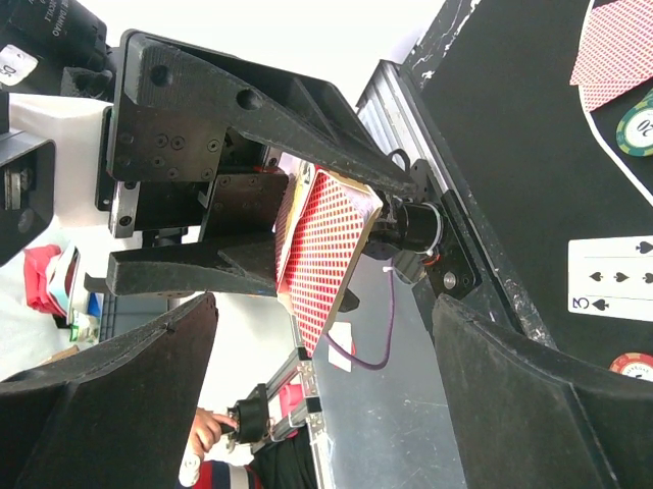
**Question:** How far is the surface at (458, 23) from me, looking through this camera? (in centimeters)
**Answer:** 49.7 centimeters or so.

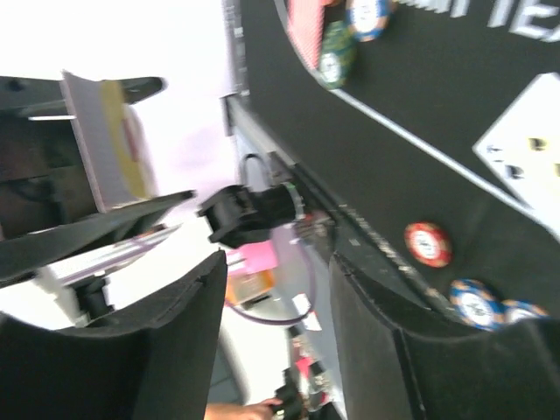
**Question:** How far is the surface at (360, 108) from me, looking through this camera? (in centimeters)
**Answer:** 33.0 centimeters or so.

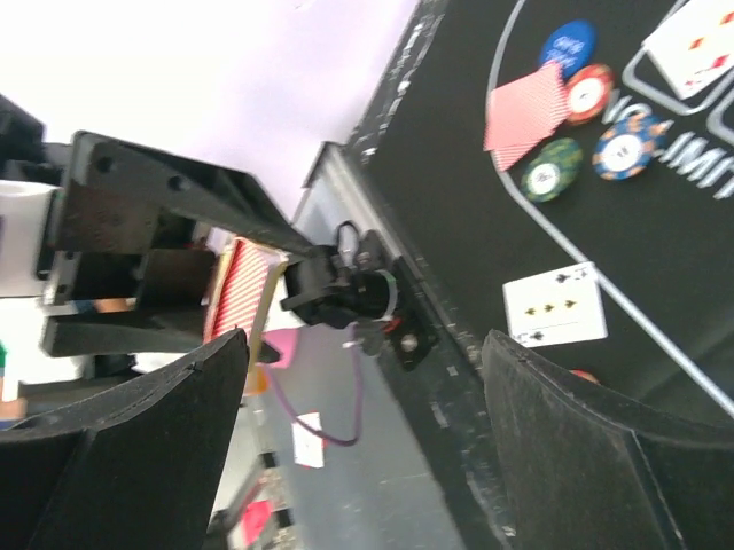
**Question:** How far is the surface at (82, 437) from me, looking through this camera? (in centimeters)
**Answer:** 6.3 centimeters or so.

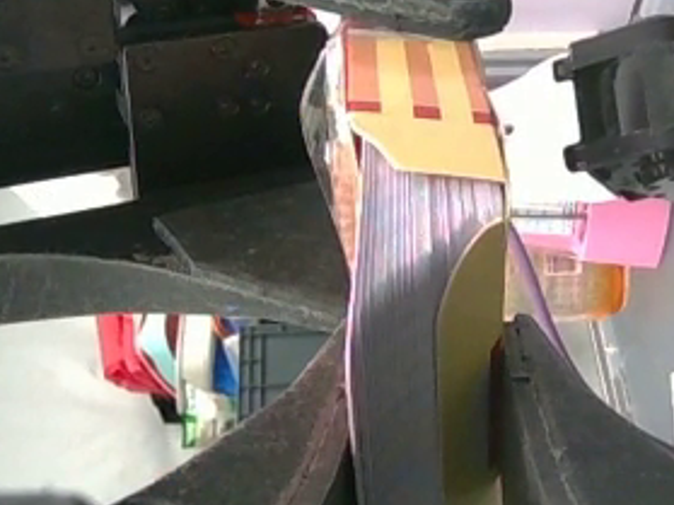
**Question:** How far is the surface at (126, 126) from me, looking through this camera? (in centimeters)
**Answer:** 21.9 centimeters or so.

